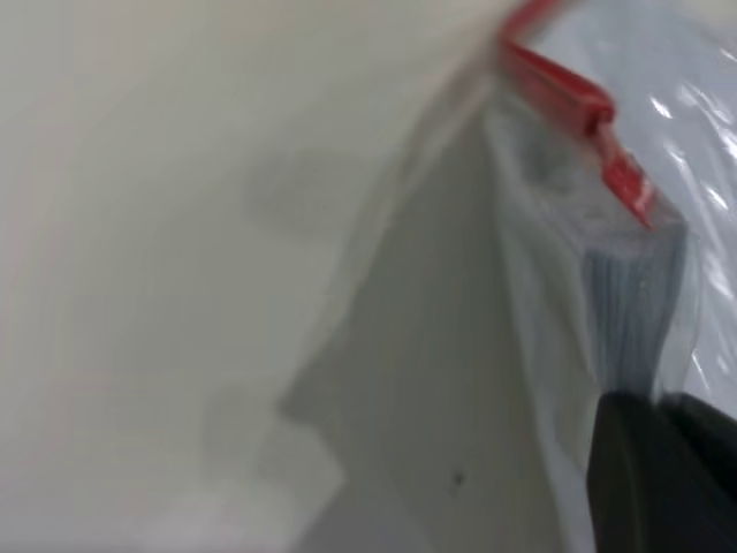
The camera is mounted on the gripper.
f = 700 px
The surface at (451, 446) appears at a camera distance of 23.2 cm.
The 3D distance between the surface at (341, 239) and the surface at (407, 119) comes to 6.5 cm.
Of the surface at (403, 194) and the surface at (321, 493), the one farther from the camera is the surface at (403, 194).
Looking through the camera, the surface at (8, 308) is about 20.7 cm away.
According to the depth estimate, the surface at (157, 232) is 23.0 cm from the camera.
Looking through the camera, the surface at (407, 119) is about 28.2 cm away.
